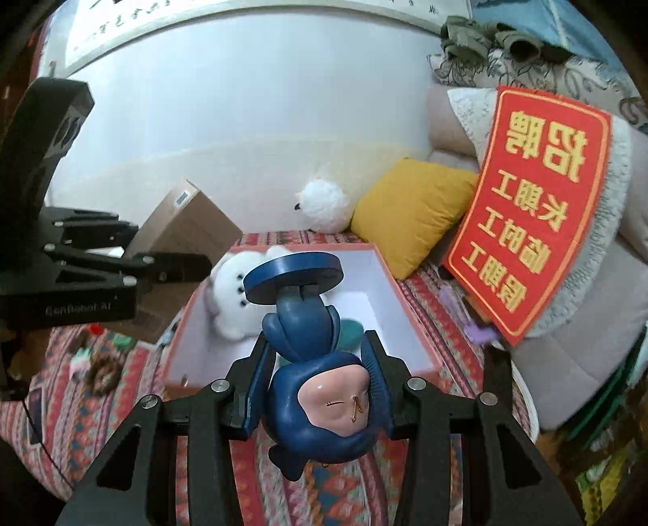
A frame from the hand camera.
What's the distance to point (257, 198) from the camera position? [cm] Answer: 81.8 cm.
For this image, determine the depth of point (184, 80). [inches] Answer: 21.6 in.
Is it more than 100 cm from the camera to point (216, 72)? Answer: No.
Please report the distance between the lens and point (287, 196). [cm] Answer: 83.2 cm.
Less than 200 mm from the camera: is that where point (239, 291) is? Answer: No.
